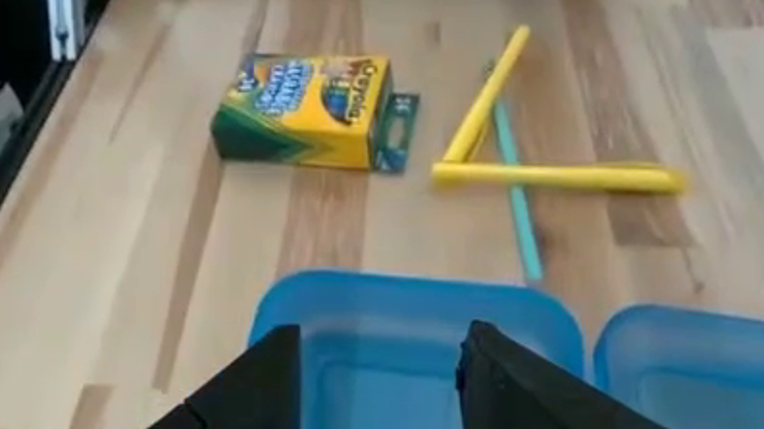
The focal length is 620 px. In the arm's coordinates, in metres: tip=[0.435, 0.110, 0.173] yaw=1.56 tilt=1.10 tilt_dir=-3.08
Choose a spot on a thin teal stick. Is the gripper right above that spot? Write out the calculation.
Thin teal stick: at (520, 218)
Spot straight below the gripper: below the picture
Gap right in the picture ≈ 0.074 m
Gap up in the picture ≈ 0.177 m
Picture right, in the arm's axes = (cos(yaw), sin(yaw)) = (cos(1.56), sin(1.56)) = (0.011, 1.000)
Picture up, in the arm's axes = (-sin(yaw), cos(yaw)) = (-1.000, 0.011)
Move = gap right * picture right + gap up * picture up = 0.074 * (0.011, 1.000) + 0.177 * (-1.000, 0.011) = (-0.176, 0.076) m
New position = tip + move = (0.435, 0.110) + (-0.176, 0.076) = (0.259, 0.186) m
Length of the move = sqrt((-0.176)^2 + 0.076^2) = 0.192 m
Lined up (within 0.02 m)? 0.192 >= 0.02, so no
